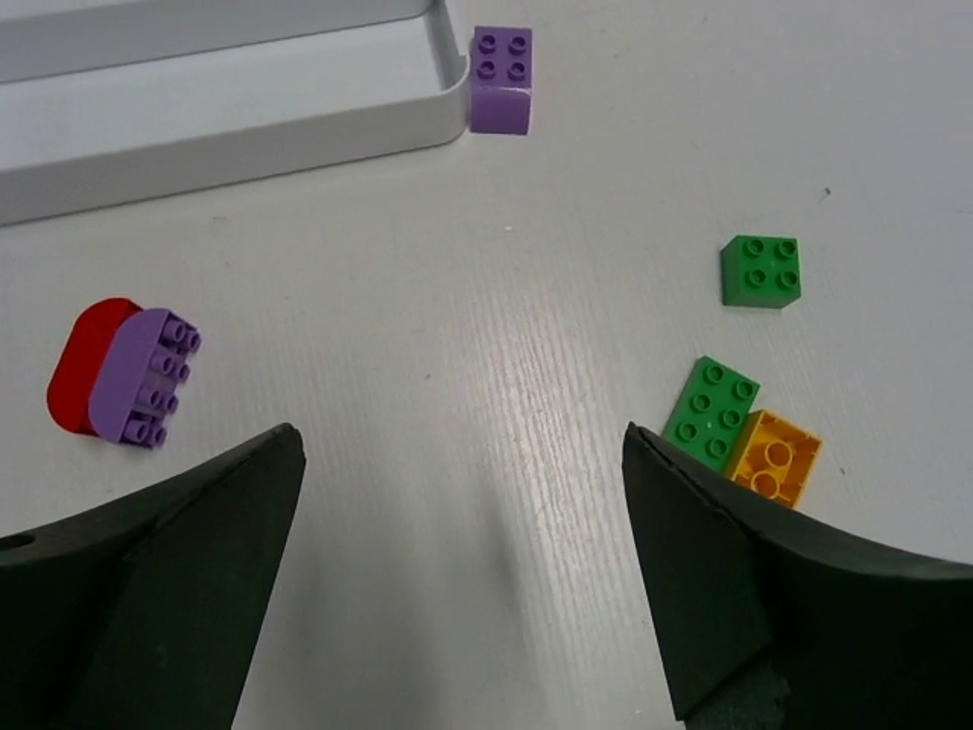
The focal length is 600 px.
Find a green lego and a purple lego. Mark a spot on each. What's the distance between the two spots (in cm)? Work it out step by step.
Green lego: at (704, 426), depth ≈ 28.7 cm
Purple lego: at (143, 368), depth ≈ 26.2 cm
Offset across the image ≈ 25.9 cm
Depth offset = 28.7 - 26.2 = 2.5 cm
Distance = √(offset across the image² + depth offset²) = √(25.9² + 2.5²) = 26.0 cm
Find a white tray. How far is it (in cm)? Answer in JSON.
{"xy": [113, 136], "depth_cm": 31.7}
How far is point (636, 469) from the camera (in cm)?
13.9
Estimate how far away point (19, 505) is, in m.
0.28
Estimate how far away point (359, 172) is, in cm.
31.9
